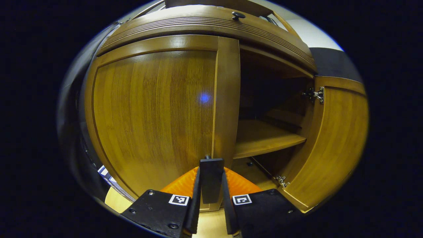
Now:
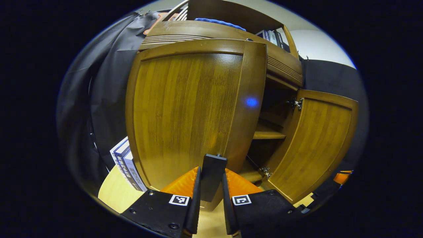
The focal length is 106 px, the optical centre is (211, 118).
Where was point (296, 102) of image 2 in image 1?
[316, 93]
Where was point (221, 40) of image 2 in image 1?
moved
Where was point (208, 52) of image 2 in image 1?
moved
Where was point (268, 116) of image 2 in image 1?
[281, 115]
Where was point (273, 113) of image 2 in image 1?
[286, 110]
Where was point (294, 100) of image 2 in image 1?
[312, 91]
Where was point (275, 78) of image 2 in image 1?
[286, 61]
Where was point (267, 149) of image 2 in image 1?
[282, 156]
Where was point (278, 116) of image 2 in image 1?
[293, 113]
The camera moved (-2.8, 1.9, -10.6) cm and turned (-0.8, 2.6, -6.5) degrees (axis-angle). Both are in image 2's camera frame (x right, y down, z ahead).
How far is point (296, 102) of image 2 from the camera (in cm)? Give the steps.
Match in image 1: (316, 93)
Lens distortion: too large to triangulate
Depth ≈ 29.0 cm
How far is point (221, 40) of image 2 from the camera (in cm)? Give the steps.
Match in image 1: it moved, so can't triangulate
Depth ≈ 10.9 cm
